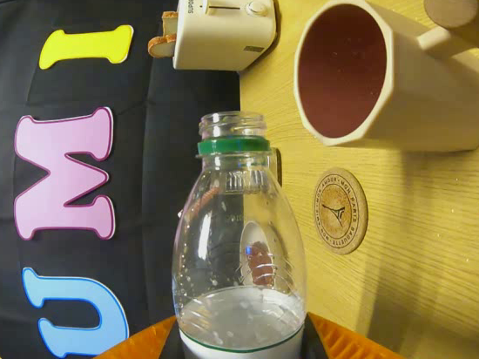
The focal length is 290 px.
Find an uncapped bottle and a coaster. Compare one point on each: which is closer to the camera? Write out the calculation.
Uncapped bottle: pixel (239, 270), depth ≈ 10.4 cm
Coaster: pixel (340, 211), depth ≈ 27.7 cm
Comparison: 10.4 < 27.7
Closer to the camera: uncapped bottle
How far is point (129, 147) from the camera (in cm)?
63.0
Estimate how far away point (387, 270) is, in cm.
21.5
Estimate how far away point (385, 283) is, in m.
0.216
